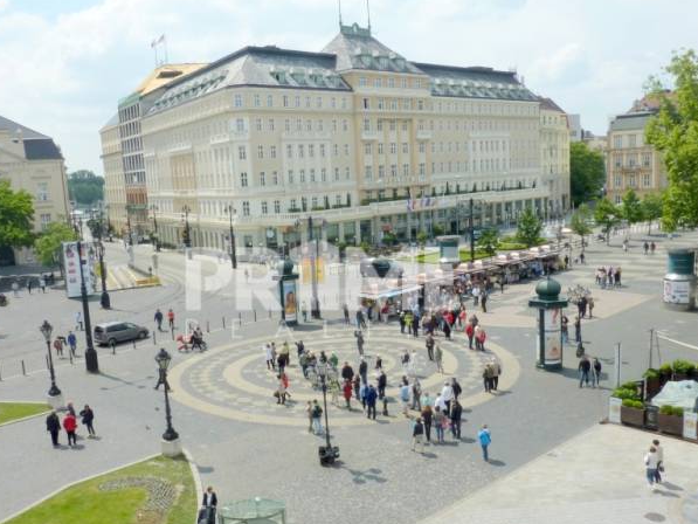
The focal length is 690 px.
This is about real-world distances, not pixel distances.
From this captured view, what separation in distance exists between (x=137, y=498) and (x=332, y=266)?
154ft

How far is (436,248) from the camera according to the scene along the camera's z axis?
243 feet

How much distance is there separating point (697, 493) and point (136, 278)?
53324 mm

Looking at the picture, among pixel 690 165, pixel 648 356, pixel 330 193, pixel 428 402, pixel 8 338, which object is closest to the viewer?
pixel 428 402

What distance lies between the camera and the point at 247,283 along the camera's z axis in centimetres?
5570

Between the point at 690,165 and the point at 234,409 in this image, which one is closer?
the point at 234,409

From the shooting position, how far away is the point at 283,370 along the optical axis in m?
28.0

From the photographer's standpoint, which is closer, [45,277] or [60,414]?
[60,414]

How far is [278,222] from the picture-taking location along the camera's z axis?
7261cm

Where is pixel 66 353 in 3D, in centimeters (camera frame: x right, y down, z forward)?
(-1482, 480, 3542)

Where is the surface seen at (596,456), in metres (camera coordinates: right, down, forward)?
(7.04, 5.54, 19.68)

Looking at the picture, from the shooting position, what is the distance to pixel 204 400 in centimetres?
2615

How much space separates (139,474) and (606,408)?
1552cm

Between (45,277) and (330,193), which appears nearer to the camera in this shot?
(45,277)

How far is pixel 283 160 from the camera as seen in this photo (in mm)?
75081

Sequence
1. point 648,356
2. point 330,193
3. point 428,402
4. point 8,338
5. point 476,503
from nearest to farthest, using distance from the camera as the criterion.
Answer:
1. point 476,503
2. point 428,402
3. point 648,356
4. point 8,338
5. point 330,193

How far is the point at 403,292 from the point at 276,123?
38.5m

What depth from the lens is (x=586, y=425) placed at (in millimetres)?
22293

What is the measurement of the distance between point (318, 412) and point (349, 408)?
2952 mm

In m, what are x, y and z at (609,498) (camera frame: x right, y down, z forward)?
(6.42, 5.84, 17.03)

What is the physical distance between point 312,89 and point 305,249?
19453 mm

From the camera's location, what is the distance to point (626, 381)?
26.1 meters

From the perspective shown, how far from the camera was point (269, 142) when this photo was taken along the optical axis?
73910 mm
